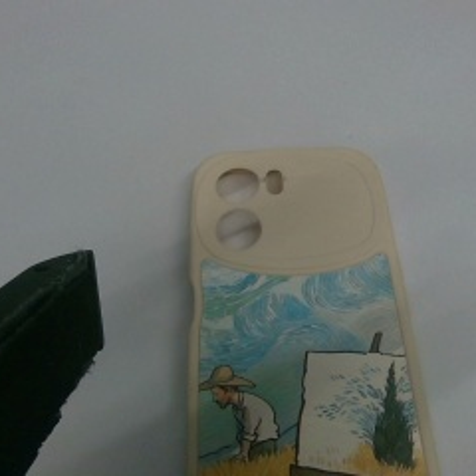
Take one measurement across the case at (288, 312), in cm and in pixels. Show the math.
Real span ~ 8.3 cm
Edge pixels: (193, 312), (409, 312)
Apparent span = 409 - 193 = 216 px
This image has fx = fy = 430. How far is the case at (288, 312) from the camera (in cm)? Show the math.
Distance = focal length * real span / apparent span = 430 * 8.3 / 216 = 16.5 cm
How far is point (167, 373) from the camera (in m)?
0.17
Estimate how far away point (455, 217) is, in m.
0.20
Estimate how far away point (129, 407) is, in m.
0.16
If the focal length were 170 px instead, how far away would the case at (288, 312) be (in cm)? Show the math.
Distance = focal length * real span / apparent span = 170 * 8.3 / 216 = 6.5 cm
